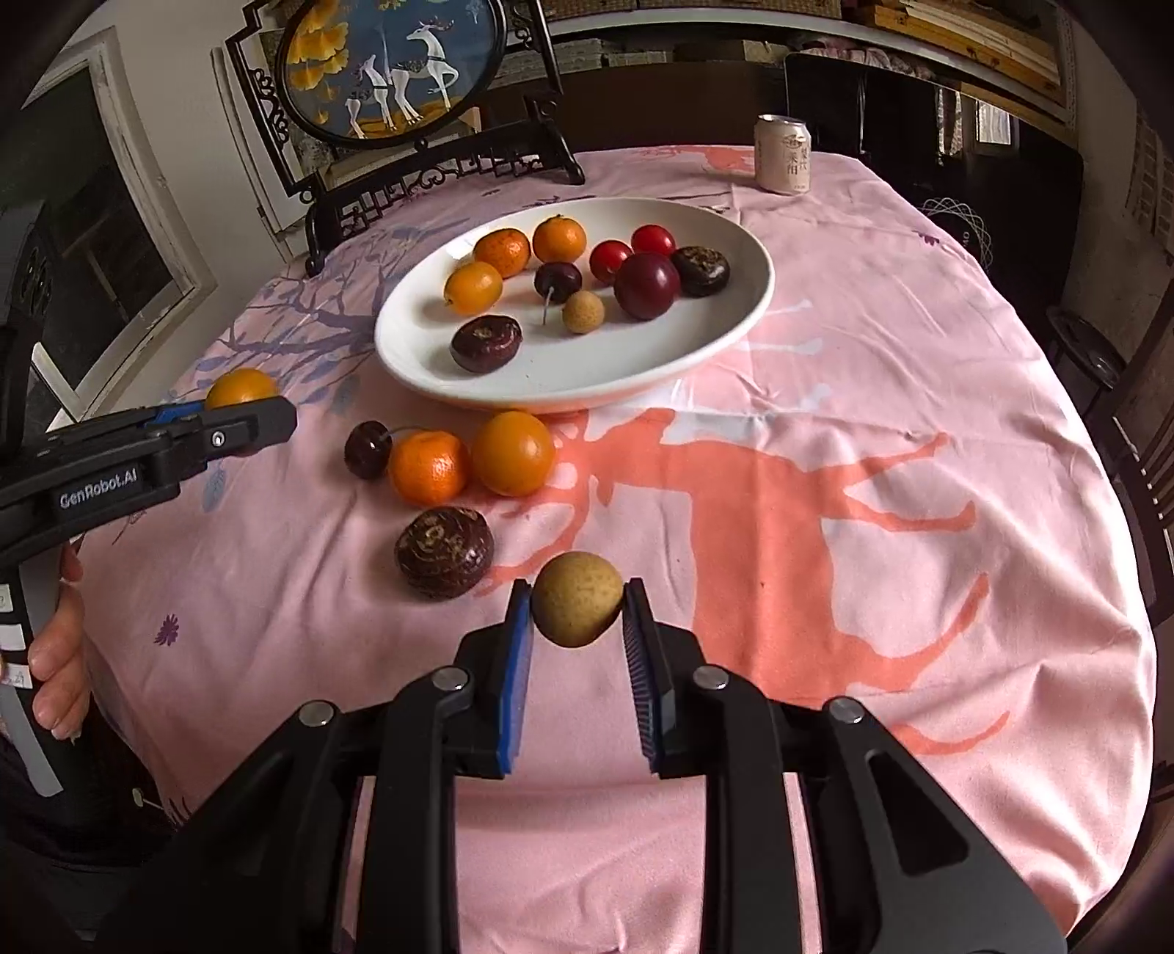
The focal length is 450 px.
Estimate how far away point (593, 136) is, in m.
0.96
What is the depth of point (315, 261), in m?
0.48
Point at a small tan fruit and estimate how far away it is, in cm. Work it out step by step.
Location: (577, 599)
Edges: (540, 633), (610, 563)
Span in pixels = √((610 - 540)² + (633 - 563)²) = 99 px
Physical span ≈ 2.6 cm
Distance = focal length × physical span / span in pixels = 450 × 2.6 / 99 = 11.8 cm
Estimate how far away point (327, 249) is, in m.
0.52
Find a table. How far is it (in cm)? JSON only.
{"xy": [918, 353], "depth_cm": 20.9}
